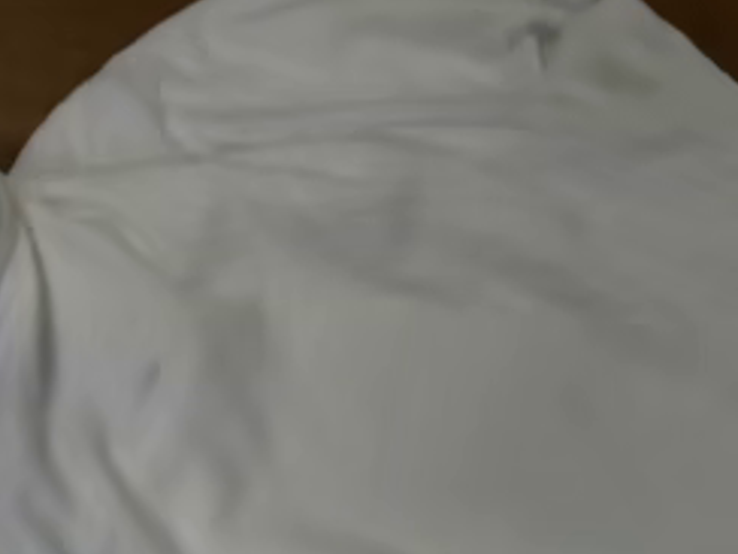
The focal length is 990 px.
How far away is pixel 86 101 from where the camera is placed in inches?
12.58

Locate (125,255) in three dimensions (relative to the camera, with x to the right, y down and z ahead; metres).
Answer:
(-0.075, -0.006, 0.302)

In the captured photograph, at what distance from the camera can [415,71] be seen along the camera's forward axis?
0.362 m

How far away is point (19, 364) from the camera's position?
279mm

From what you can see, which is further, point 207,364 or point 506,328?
point 506,328

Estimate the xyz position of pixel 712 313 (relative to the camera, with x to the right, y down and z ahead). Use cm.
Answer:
(12.3, 1.3, 35.4)

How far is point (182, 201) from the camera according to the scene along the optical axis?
31.5cm

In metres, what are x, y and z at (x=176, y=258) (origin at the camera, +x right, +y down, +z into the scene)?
(-0.060, -0.006, 0.306)

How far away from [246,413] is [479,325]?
0.276ft

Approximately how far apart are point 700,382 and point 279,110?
0.173m

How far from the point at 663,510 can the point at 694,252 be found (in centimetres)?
9.9

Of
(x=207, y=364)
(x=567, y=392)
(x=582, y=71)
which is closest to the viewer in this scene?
(x=207, y=364)

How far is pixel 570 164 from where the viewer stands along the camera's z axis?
0.363m

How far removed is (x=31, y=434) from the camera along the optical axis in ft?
0.894

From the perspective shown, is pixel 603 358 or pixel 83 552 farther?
pixel 603 358

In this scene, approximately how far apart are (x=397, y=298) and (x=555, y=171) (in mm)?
84

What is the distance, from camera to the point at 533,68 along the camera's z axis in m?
0.379

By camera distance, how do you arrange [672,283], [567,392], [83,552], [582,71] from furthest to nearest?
[582,71] > [672,283] > [567,392] > [83,552]

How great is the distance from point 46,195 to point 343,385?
109 millimetres

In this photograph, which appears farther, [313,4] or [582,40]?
[582,40]

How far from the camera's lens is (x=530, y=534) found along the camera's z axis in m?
0.301

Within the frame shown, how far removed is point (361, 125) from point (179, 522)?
0.150 m

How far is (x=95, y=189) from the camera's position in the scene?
0.308 m
